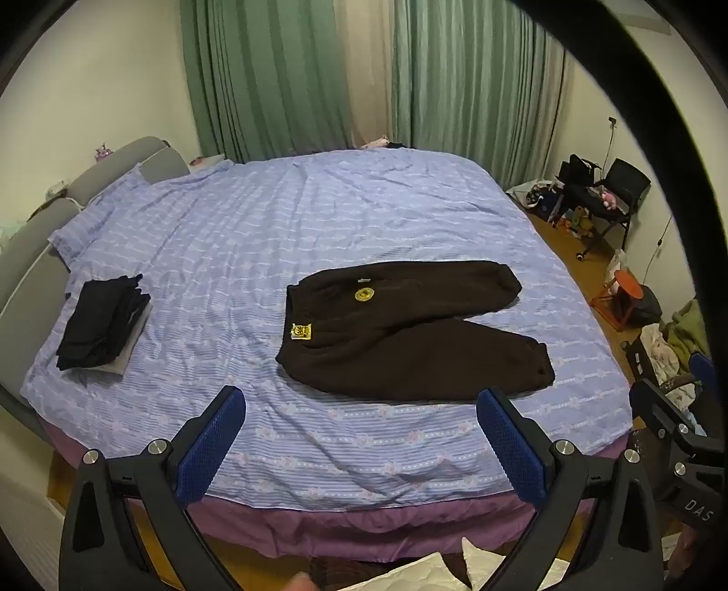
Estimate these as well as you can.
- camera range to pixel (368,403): 18.5 inches
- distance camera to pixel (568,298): 25.4 inches
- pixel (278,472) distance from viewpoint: 15.5 inches
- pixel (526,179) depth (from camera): 87.8 inches
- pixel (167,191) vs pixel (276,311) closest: pixel (276,311)
